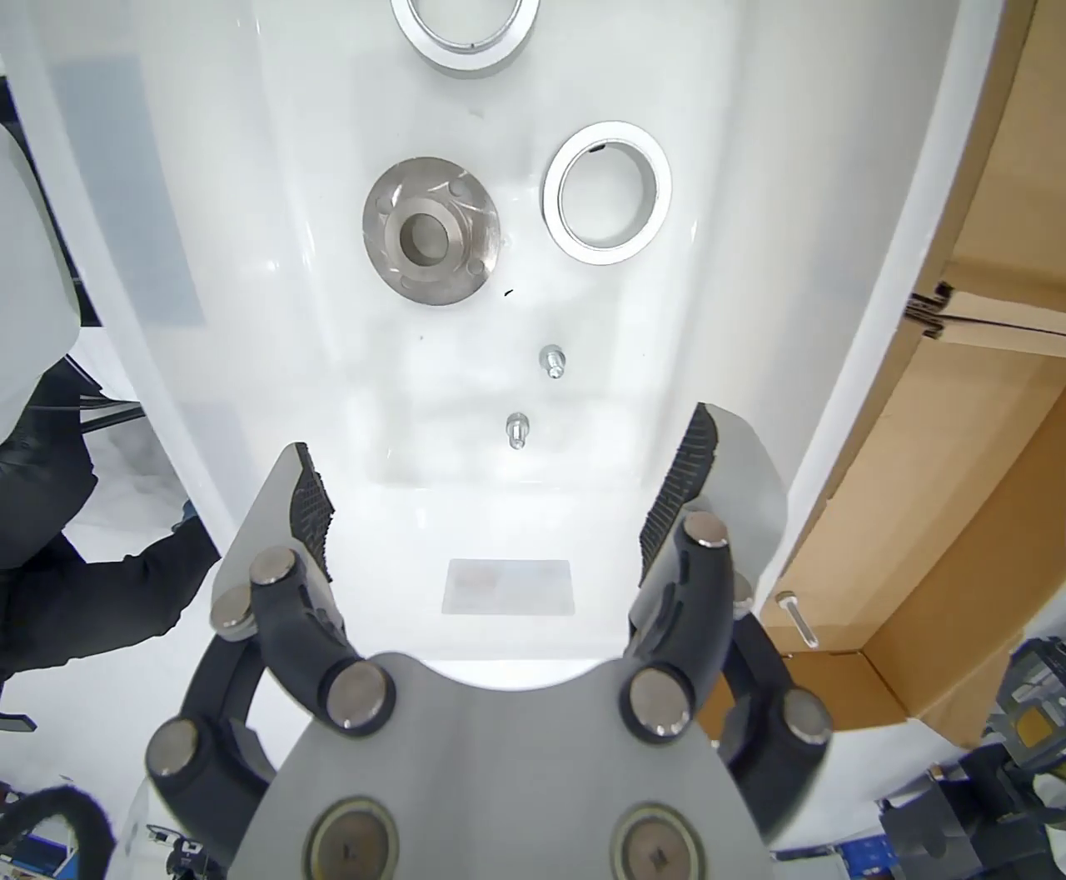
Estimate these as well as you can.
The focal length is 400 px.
What's the grey metal flange's width? Report lengths in centimeters. Format: JSON
Answer: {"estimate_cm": 5.4}
Could you figure out which of the grey metal flange and the slim metal pin is farther away? Format: JSON
Answer: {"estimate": "slim metal pin"}
